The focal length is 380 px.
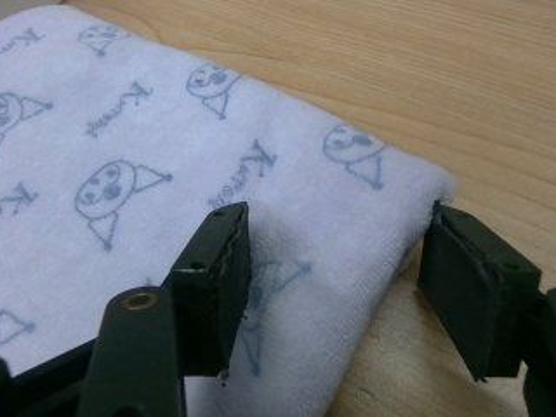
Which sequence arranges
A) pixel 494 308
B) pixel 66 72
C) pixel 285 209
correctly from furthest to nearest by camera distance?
pixel 66 72
pixel 285 209
pixel 494 308

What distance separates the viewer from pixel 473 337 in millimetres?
71

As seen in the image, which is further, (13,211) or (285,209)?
(13,211)

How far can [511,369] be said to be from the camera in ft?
0.220

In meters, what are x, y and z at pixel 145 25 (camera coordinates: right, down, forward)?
(-0.066, -0.092, 0.194)

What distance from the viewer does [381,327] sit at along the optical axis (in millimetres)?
105

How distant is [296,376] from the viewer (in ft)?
0.247

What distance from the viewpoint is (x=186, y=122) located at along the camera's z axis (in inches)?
4.88

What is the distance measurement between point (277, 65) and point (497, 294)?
0.131m

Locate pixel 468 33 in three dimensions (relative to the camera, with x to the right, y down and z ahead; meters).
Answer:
(0.079, -0.072, 0.150)

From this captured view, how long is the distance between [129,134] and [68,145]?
0.020 metres

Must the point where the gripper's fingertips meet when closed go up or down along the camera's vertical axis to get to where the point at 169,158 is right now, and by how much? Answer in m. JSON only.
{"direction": "up", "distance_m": 0.024}

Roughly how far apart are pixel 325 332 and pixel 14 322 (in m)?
0.082

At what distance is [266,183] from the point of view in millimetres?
104

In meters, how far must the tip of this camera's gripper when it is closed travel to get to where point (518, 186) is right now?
0.063

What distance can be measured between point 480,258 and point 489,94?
92mm

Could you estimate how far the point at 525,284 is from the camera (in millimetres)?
61

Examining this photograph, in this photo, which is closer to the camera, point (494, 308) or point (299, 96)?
point (494, 308)

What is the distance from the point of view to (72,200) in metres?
0.116

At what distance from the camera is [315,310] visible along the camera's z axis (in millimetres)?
77

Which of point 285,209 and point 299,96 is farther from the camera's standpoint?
point 299,96

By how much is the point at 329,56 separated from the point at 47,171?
0.372 feet

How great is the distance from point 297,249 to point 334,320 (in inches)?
0.67

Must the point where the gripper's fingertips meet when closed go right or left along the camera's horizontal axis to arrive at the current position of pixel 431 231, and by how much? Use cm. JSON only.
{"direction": "right", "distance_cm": 1.9}

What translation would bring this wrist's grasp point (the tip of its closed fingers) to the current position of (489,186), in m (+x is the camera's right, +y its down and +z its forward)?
(0.052, -0.016, 0.006)

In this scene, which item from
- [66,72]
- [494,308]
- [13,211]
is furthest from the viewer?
[66,72]

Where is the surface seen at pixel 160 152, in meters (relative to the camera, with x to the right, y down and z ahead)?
(-0.036, -0.017, 0.119)
